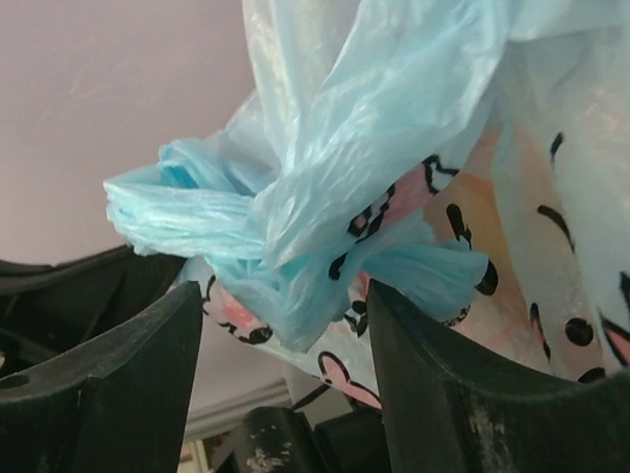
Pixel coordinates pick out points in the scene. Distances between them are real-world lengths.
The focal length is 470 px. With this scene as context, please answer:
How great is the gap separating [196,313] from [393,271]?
5.9cm

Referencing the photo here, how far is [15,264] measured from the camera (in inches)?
9.94

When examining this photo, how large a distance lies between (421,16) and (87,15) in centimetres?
42.7

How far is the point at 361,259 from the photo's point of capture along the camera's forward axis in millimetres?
126

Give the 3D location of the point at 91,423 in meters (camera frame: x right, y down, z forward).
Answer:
(-0.034, 0.028, 0.070)

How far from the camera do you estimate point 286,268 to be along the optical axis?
0.117 meters

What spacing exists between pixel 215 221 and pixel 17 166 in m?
0.403

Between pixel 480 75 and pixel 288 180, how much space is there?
0.044 meters

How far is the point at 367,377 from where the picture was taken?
21.7cm

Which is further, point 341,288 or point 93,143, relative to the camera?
point 93,143

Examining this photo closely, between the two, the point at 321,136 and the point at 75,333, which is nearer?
the point at 321,136

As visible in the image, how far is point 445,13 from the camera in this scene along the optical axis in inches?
3.17

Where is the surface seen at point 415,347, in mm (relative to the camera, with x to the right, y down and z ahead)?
(19, 21, 91)

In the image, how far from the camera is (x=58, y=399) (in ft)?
0.202

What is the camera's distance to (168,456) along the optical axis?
108 mm

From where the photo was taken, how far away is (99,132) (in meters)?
0.464

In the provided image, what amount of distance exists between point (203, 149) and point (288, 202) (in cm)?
9.0

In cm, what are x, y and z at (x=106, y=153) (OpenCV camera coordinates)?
(-21.5, -8.6, 47.6)

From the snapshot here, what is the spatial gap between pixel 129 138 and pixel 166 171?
1.085 ft

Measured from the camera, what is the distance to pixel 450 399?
0.223ft

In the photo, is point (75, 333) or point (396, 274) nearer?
point (396, 274)

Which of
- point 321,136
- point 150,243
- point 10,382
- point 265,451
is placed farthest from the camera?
point 265,451

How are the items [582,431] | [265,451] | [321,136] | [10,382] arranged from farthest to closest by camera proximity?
[265,451] → [321,136] → [10,382] → [582,431]
